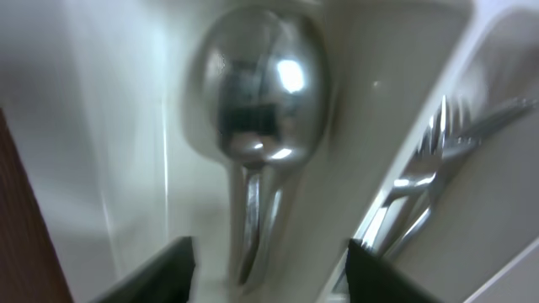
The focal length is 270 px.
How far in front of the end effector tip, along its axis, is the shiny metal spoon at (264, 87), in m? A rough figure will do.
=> Still 0.04 metres.
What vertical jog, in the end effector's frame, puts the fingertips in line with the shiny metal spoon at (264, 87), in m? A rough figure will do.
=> The gripper should go 0.05 metres up.
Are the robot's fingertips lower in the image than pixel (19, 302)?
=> No.
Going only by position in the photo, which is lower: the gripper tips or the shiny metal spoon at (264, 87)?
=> The gripper tips are lower in the photo.
